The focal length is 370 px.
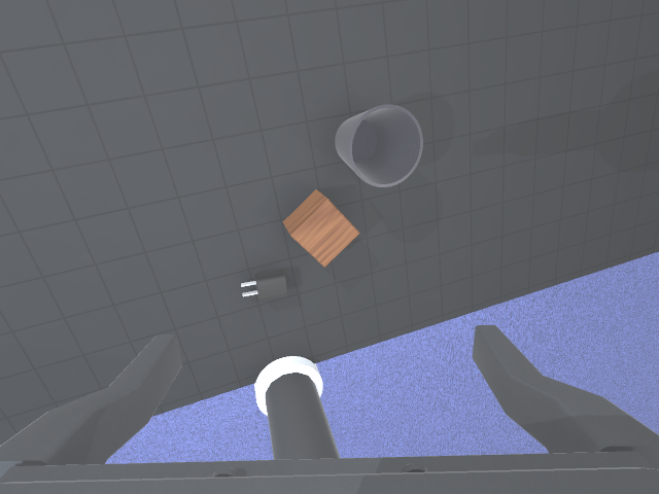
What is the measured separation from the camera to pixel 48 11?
1.012 feet

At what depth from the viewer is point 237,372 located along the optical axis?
1.560 ft

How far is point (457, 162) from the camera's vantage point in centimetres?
46.1

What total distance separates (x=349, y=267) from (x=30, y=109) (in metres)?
0.36

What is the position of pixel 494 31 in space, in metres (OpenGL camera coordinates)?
(0.188, 0.246, -0.419)

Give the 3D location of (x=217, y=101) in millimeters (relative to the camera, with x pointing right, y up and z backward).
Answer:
(-111, 145, -365)

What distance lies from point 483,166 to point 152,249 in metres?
0.41

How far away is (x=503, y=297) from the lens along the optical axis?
56.1 centimetres

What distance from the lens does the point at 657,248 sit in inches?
24.42

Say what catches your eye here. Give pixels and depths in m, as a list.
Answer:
- cup (381, 144): 0.412 m
- cube (320, 227): 0.382 m
- plug (269, 285): 0.417 m

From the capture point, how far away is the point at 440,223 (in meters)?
0.48

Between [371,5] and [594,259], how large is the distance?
20.18 inches

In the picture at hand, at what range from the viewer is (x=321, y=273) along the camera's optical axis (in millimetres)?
461

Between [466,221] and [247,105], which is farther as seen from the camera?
[466,221]

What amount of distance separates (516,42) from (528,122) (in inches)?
3.83

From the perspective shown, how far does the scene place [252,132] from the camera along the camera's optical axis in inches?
15.11

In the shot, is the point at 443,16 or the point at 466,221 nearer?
the point at 443,16

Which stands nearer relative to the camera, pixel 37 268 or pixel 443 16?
pixel 37 268
